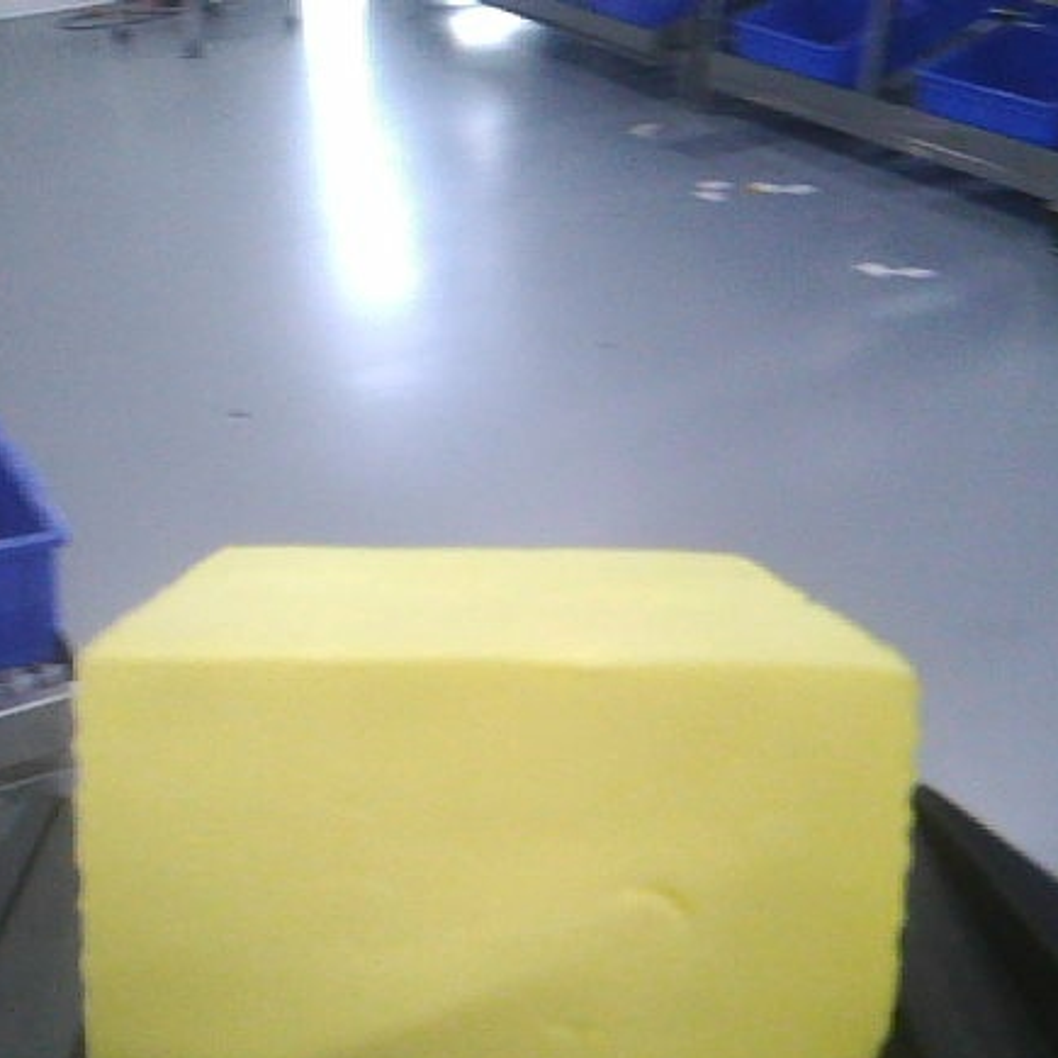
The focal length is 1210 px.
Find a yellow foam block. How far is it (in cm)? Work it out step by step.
Pixel: (494, 852)
Opposite edges: (79, 856), (908, 856)
Size in the image = 908 - 79 = 829 px
True size ≈ 5.4 cm
Distance = focal length * true size / size in the image = 1210 * 5.4 / 829 = 7.9 cm
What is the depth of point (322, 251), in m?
3.02
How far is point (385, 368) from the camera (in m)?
2.47
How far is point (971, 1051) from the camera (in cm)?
8.2
